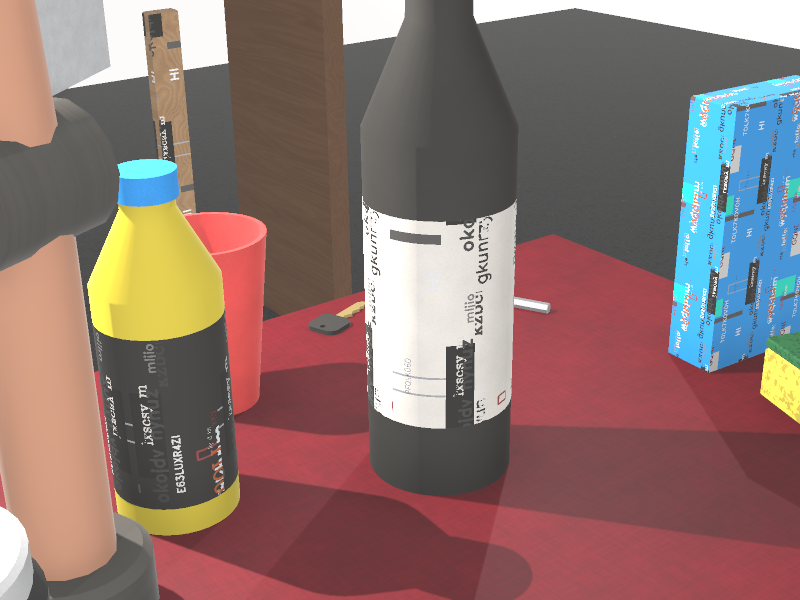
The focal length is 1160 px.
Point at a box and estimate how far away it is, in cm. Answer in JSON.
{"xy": [738, 225], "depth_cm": 68.4}
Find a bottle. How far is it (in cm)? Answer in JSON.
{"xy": [163, 360], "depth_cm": 53.1}
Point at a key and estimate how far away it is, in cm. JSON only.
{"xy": [334, 321], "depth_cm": 78.8}
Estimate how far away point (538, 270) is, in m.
0.87
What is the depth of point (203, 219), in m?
0.69
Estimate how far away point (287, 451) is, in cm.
64.0
